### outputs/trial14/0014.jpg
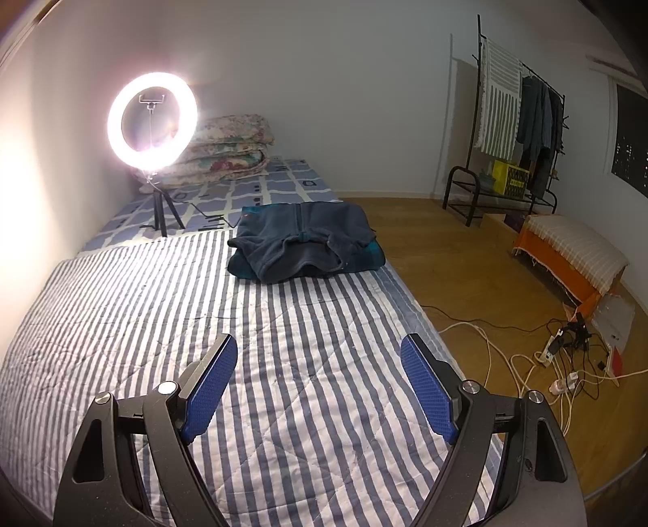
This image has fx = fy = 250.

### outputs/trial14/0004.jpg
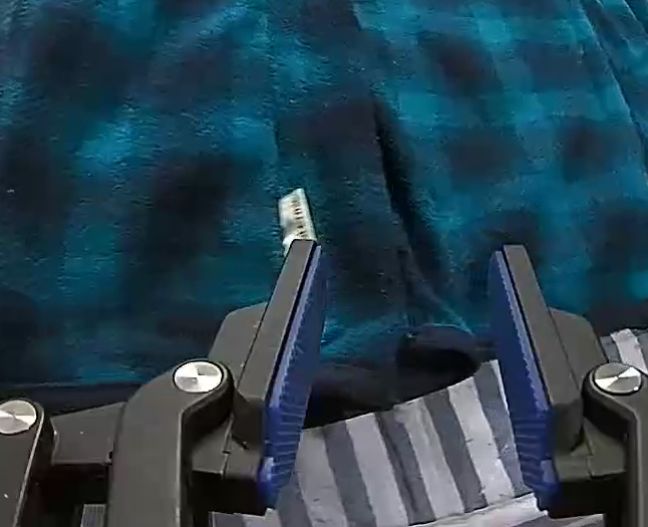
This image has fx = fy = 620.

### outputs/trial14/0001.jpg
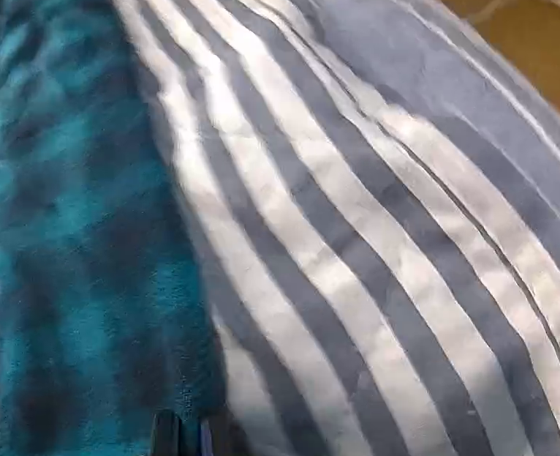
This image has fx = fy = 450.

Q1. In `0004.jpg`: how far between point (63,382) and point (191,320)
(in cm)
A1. Roughly 4.7 cm.

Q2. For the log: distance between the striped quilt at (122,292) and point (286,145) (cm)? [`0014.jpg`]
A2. My estimate is 154.4 cm.

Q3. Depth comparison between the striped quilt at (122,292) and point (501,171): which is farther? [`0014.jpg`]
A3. Point (501,171) is more distant.

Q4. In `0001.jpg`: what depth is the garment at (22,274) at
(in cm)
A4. About 17.1 cm from the camera.

